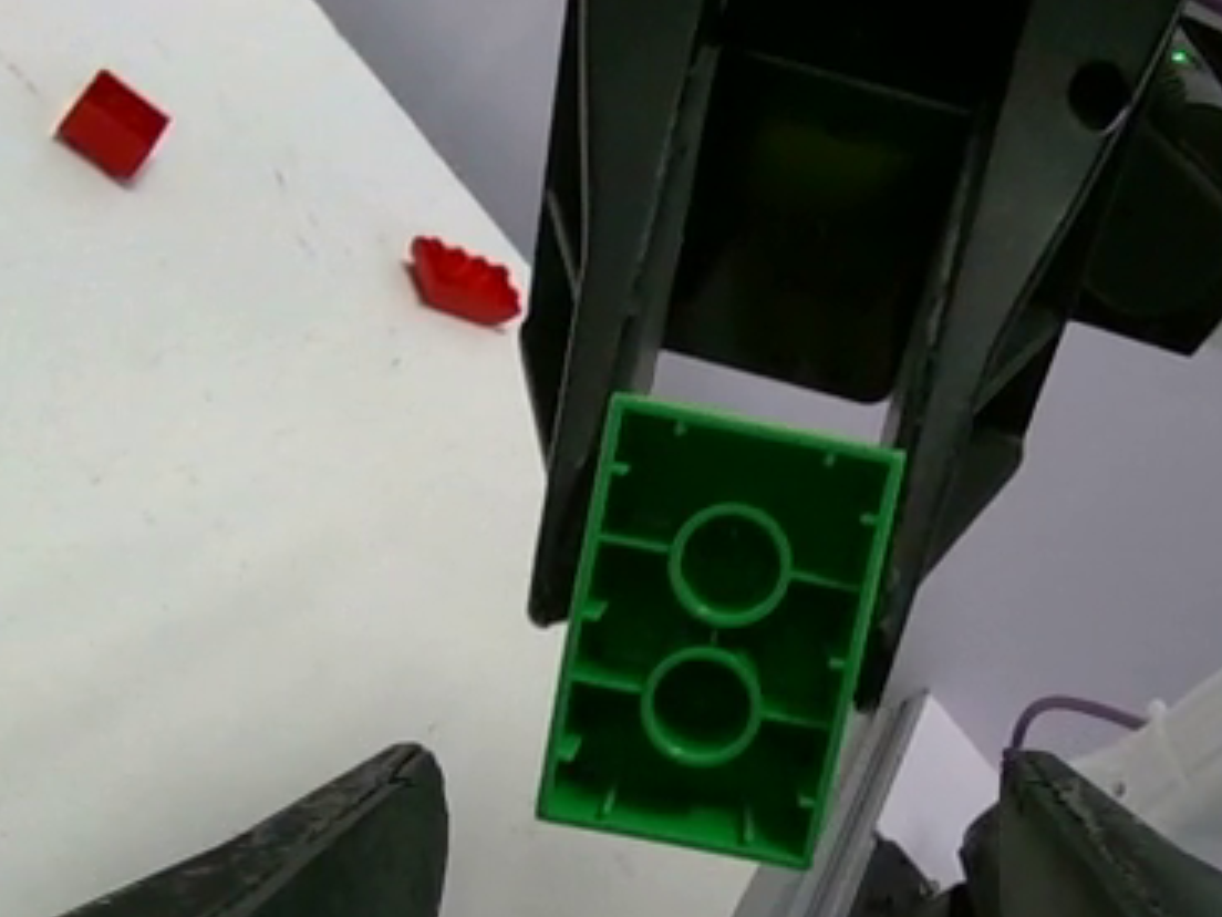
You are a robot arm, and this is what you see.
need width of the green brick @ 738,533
It measures about 1.2 inches.
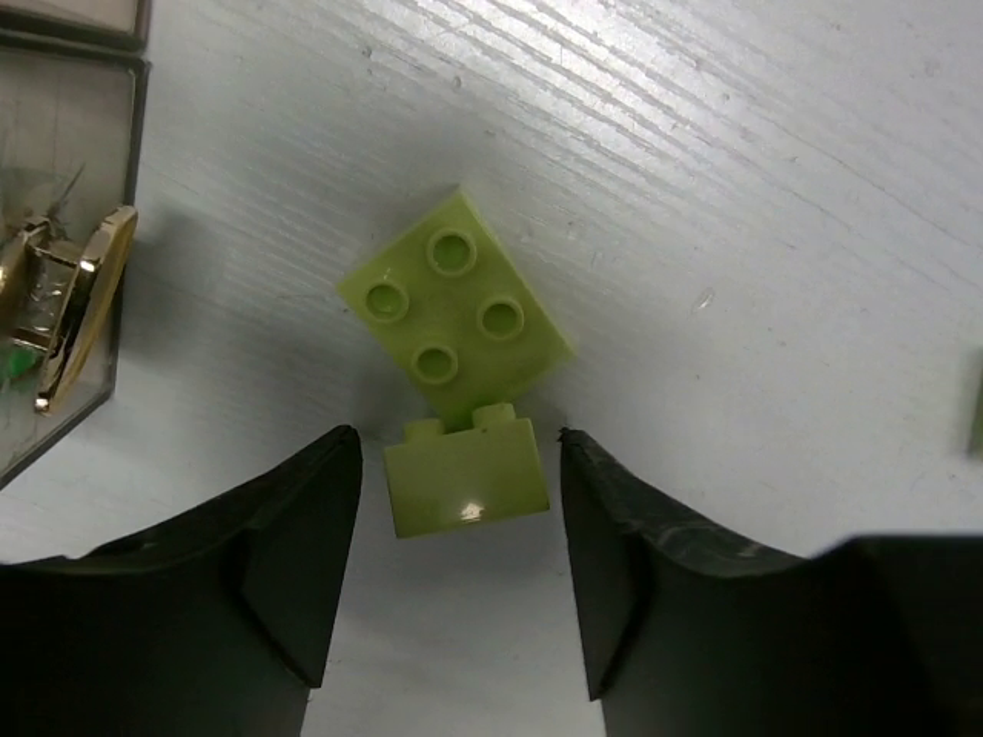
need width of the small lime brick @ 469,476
It measures about 0.7 inches.
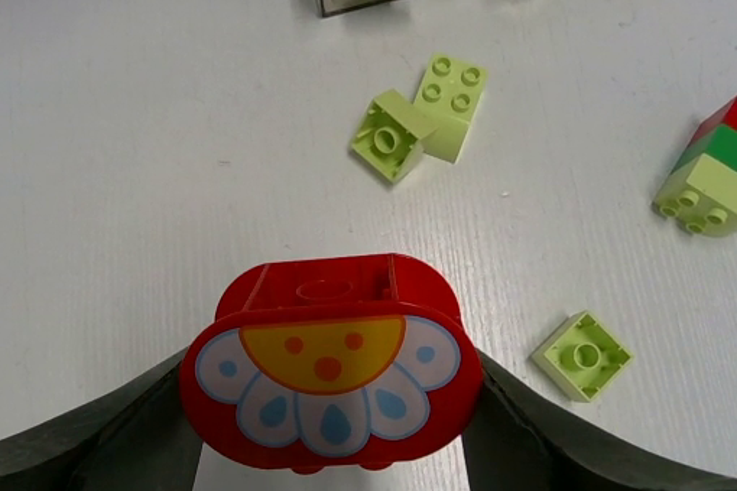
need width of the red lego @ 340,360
It measures about 2.4 inches.
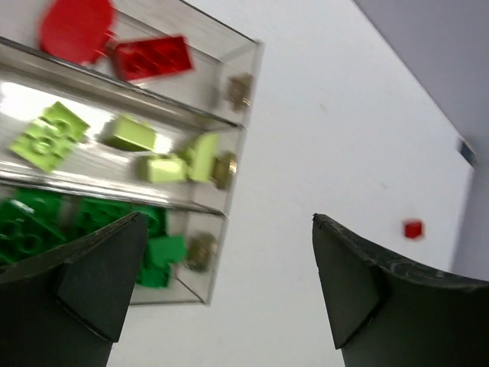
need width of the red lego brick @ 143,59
It measures about 1.2 inches.
